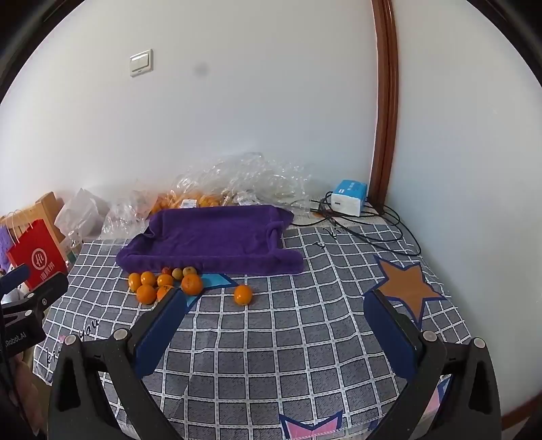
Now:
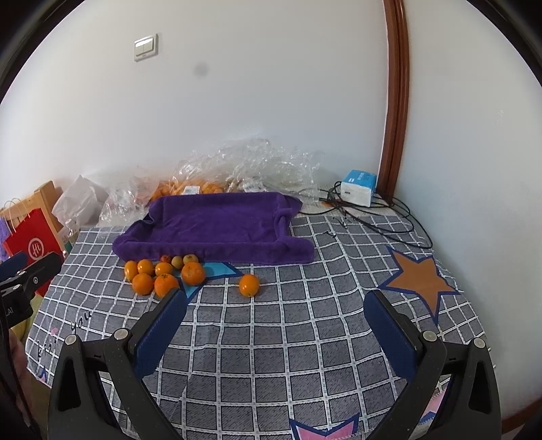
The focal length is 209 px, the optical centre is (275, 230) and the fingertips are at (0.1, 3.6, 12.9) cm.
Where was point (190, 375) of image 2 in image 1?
[191, 376]
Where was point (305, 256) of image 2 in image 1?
[295, 267]
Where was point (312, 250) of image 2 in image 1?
[301, 261]
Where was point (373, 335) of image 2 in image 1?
[356, 339]
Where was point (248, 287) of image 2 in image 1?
[242, 296]
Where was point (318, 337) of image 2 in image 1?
[305, 341]
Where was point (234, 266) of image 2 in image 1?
[229, 277]
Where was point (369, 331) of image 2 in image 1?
[353, 336]
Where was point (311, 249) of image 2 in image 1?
[301, 260]
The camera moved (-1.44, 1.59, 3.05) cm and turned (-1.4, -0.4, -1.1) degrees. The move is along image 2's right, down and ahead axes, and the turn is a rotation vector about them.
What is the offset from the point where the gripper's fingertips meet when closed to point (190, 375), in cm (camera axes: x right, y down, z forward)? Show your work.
Same point in image 1: (191, 376)
Lens distortion: too large to triangulate
Depth by eye ≈ 19.8 cm
Right of the camera ≈ -10.5 cm
Down from the camera ≈ 18.1 cm
From the fingertips = (right, down, depth) − fingertips = (-10.5, 18.1, 19.8) − (0.1, 3.6, 12.9) = (-10.6, 14.5, 6.9) cm
Would closing now pinch that exact spot? no
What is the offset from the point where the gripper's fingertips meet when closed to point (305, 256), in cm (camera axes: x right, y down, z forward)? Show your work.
Same point in image 1: (295, 267)
Lens distortion: small
Corrected for the turn = (295, 267) rotated by (1.4, 0.4, 1.1) degrees = (296, 262)
Disparity in x = 296 − 305 = -9 px, too small to triangulate
Depth by eye ≈ 36.7 cm
Right of the camera = (x − centre x) × depth ÷ focal length = (305 − 275) × 36.7 ÷ 209 = 5.3 cm
Down from the camera = (y − centre y) × depth ÷ focal length = (256 − 230) × 36.7 ÷ 209 = 4.6 cm
From the fingertips = (right, down, depth) − fingertips = (5.3, 4.6, 36.7) − (0.1, 3.6, 12.9) = (5.2, 1.0, 23.8) cm
Would closing now pinch that exact spot? no
